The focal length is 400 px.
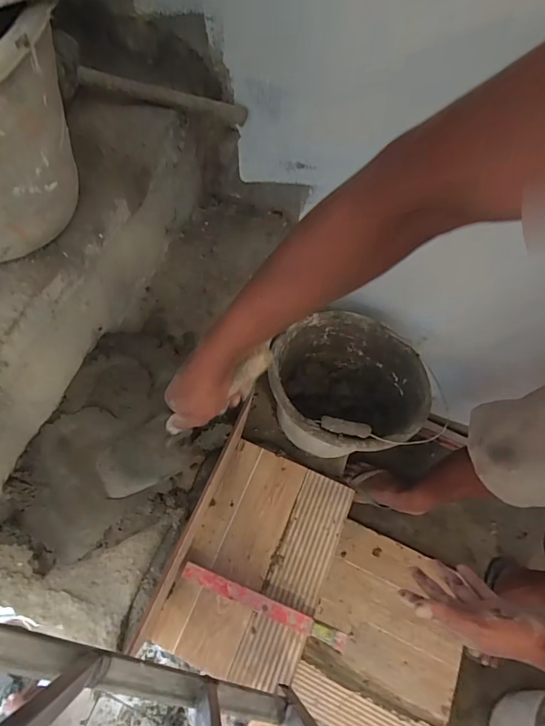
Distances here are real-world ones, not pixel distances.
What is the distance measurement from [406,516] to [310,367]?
1.754ft

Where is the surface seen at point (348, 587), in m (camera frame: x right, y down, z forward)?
(0.174, 0.549, 0.956)

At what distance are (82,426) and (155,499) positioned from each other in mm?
158

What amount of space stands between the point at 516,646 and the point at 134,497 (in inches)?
17.69

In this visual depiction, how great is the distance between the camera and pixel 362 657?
0.887 metres

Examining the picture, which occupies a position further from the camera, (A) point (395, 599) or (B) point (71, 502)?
(A) point (395, 599)

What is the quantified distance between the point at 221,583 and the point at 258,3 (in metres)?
0.865

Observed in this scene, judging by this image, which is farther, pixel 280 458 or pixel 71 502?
pixel 280 458

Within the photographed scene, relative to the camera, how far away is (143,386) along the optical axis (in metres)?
0.591

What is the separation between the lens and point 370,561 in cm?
98.6

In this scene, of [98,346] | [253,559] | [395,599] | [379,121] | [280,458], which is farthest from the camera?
[395,599]

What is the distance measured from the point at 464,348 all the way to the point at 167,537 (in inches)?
28.59

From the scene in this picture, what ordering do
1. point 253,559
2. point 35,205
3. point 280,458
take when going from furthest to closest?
point 280,458 > point 253,559 > point 35,205

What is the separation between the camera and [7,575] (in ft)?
1.518

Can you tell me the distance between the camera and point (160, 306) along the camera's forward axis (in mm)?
699

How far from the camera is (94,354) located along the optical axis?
59.3 cm

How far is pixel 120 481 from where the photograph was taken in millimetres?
516

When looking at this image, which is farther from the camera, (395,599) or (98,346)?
(395,599)

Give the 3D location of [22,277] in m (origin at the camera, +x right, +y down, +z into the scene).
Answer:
(-0.286, -0.094, 0.424)

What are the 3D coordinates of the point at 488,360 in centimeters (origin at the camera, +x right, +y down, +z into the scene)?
(45.1, 0.5, 93.7)

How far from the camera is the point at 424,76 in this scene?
1.575 feet

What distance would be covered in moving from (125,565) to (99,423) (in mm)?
201

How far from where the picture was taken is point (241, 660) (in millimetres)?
639
